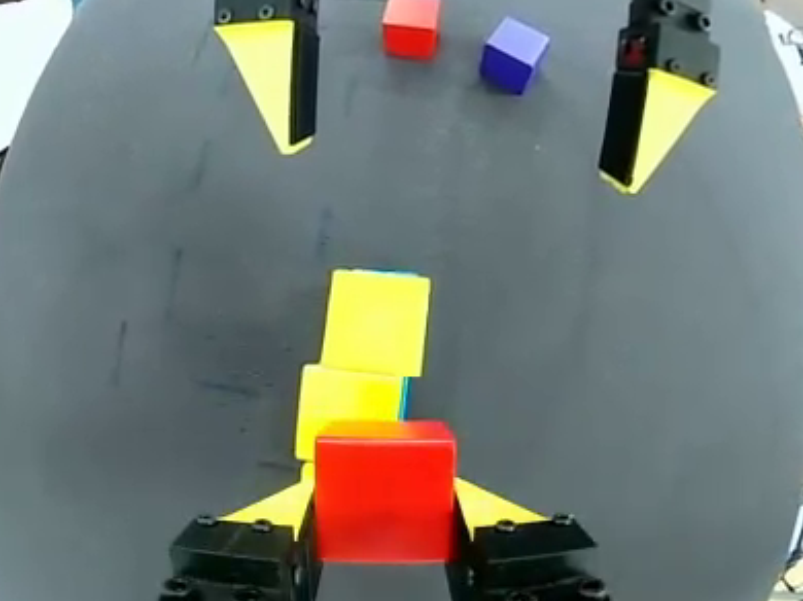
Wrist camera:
<question>In screen terms, is the solid red cube located at (x=383, y=470) up or down from the yellow cube located at (x=373, y=309)?</question>
<answer>down</answer>
<question>Tell me whether the purple cube located at (x=515, y=48) has to head closer to the camera or farther from the camera to reach the yellow cube located at (x=373, y=309).</question>
<answer>closer</answer>
<question>Is the yellow cube located at (x=373, y=309) less wide than 8 cm?</question>
<answer>yes</answer>
<question>What horizontal direction, left or right, takes the yellow cube located at (x=373, y=309) to the purple cube located at (x=515, y=48) in this picture?</question>
<answer>right</answer>
<question>Moving the purple cube located at (x=515, y=48) toward the solid red cube located at (x=383, y=470): is that a move to the left or to the right in this view?</question>
<answer>left</answer>
<question>What vertical direction in the picture is the yellow cube located at (x=373, y=309) from the purple cube located at (x=515, y=48), up or down?</question>
<answer>down</answer>
<question>Tell me whether the solid red cube located at (x=383, y=470) has to head closer to the camera or farther from the camera to reach the purple cube located at (x=515, y=48).</question>
<answer>farther</answer>
